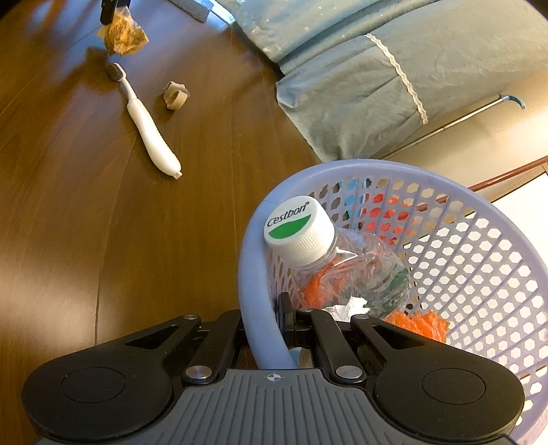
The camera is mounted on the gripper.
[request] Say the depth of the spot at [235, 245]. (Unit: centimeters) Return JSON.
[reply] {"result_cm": 28.9}
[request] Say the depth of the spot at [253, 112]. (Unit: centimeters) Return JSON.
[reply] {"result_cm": 50.0}
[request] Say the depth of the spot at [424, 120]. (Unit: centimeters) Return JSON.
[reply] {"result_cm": 64.2}
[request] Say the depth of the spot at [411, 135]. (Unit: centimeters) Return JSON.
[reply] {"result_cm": 69.1}
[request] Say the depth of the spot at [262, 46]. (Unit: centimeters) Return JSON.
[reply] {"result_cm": 71.9}
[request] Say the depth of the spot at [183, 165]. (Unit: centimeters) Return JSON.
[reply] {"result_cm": 26.9}
